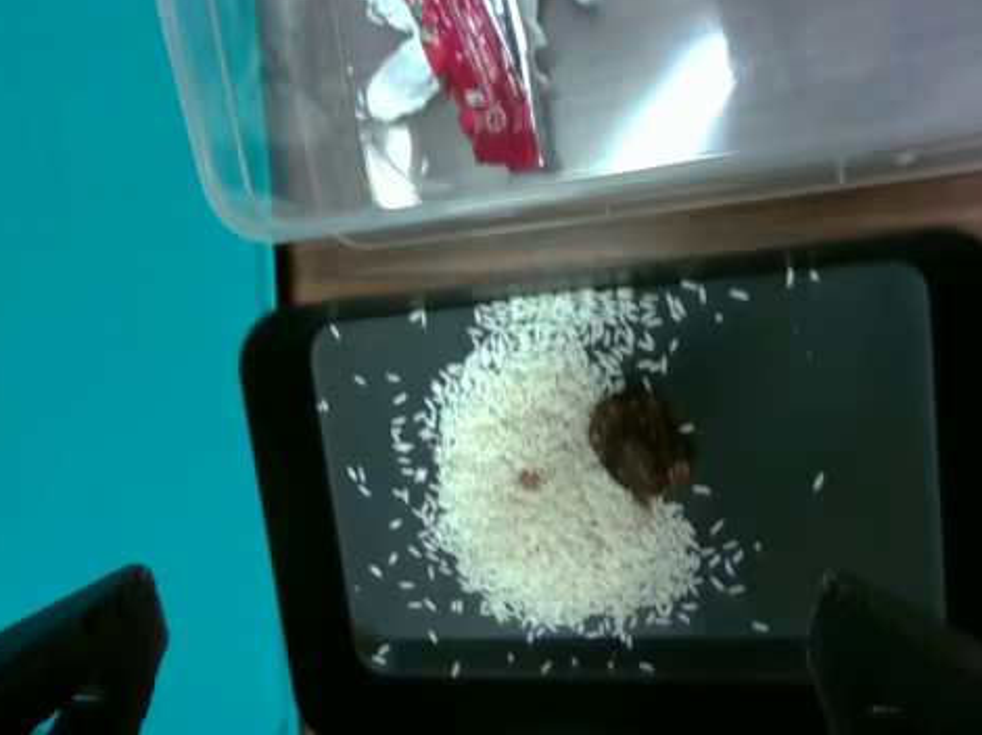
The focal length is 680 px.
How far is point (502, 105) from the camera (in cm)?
22.7
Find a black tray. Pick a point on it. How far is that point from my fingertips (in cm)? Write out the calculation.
Where the fingertips would meet: at (481, 605), depth: about 9.5 cm
Black tray: at (861, 362), depth: about 25.4 cm
Forward = object depth - fingertip depth = 25.4 - 9.5 = 15.9 cm
Right of the fingertips: about 14.3 cm
Down from the fingertips: about -3.3 cm
Distance = sqrt(forward^2 + right^2 + down^2) = sqrt(15.9^2 + 14.3^2 + (-3.3)^2) = 21.6 cm
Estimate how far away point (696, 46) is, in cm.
24.8
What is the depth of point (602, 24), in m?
0.25
